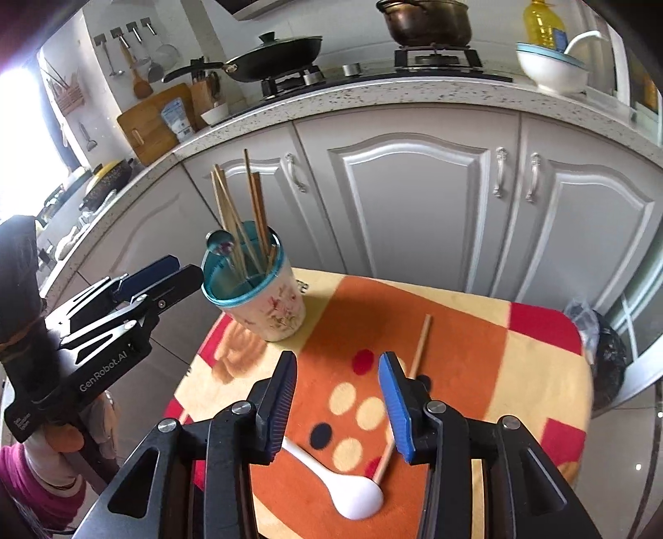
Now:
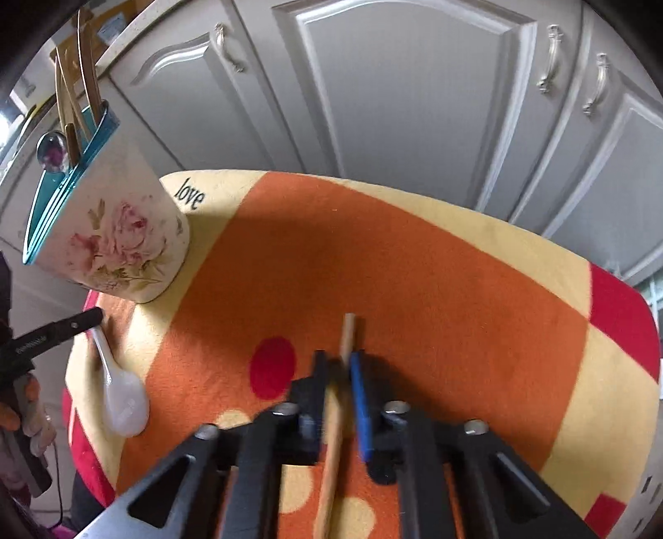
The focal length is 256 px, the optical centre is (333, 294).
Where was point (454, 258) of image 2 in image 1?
[436, 312]
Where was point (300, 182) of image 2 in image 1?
[364, 282]
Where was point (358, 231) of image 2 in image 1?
[395, 305]
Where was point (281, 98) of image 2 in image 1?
[331, 215]
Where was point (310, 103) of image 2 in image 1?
[351, 220]
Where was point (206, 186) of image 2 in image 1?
[307, 280]
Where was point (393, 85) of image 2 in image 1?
[405, 209]
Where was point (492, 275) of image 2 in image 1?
[453, 316]
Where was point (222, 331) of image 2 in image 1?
[336, 350]
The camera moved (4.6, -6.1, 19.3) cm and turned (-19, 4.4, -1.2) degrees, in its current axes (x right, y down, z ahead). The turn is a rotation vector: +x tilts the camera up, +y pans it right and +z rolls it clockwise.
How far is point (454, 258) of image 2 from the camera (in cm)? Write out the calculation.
Match in image 1: (436, 312)
Lens distortion: too large to triangulate
Estimated depth: about 13.3 cm
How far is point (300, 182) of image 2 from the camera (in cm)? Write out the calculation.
Match in image 1: (364, 282)
Lens distortion: too large to triangulate
Estimated depth: about 17.6 cm
